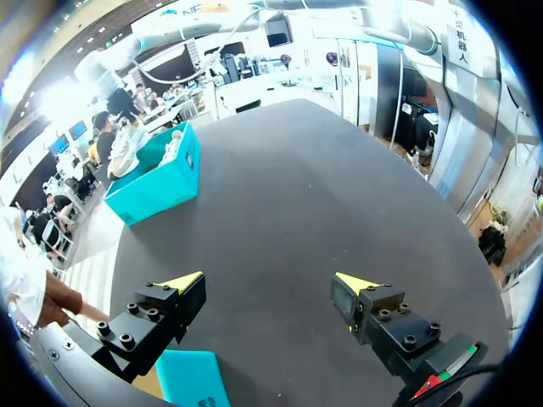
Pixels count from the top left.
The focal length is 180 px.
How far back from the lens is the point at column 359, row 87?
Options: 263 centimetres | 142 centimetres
142 centimetres
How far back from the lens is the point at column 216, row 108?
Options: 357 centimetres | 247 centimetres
247 centimetres
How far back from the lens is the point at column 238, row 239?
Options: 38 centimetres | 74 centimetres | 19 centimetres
38 centimetres
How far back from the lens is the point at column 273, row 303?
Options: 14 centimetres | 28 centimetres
28 centimetres
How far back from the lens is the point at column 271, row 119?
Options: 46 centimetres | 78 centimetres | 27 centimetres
78 centimetres
